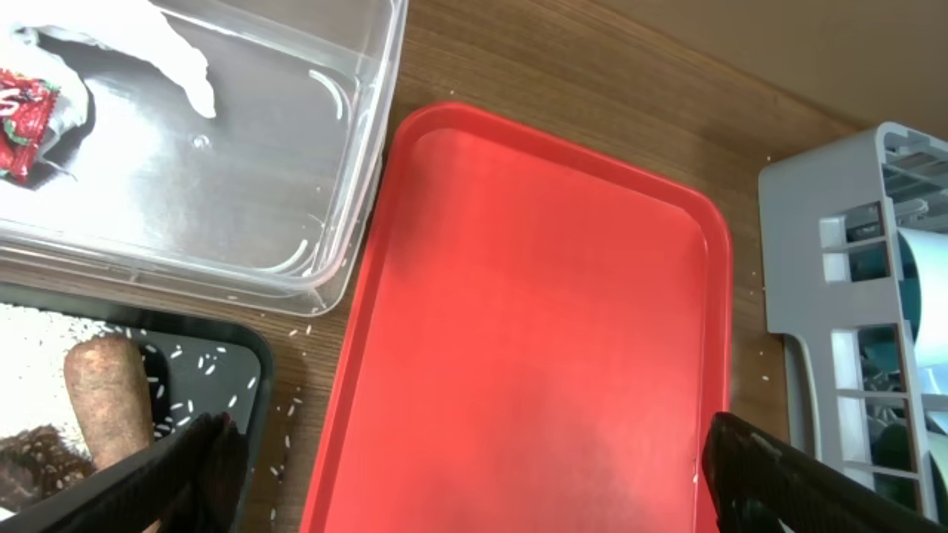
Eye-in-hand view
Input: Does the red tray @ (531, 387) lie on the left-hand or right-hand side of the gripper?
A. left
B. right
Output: B
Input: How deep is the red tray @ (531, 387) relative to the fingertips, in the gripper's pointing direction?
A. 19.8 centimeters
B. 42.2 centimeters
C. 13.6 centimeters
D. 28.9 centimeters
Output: A
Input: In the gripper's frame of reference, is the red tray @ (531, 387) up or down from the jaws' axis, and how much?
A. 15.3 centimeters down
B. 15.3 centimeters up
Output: A
